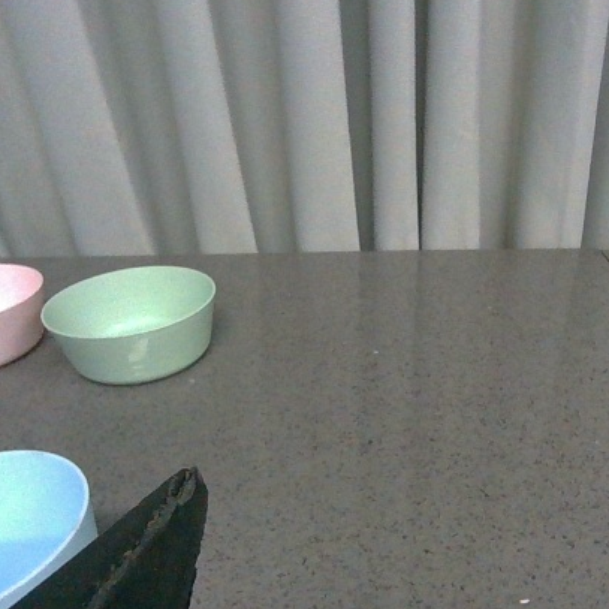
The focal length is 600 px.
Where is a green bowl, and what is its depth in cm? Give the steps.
Location: (121, 338)
Endpoints: (57, 338), (211, 313)
Span in pixels = sqrt((211 - 57)^2 + (338 - 313)^2) = 156 px
Real span: about 9.8 cm
Depth = focal length * real span / span in pixels = 600 * 9.8 / 156 = 37.7 cm
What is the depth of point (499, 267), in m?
0.59
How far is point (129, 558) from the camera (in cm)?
7.5
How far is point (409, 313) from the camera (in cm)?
50.5
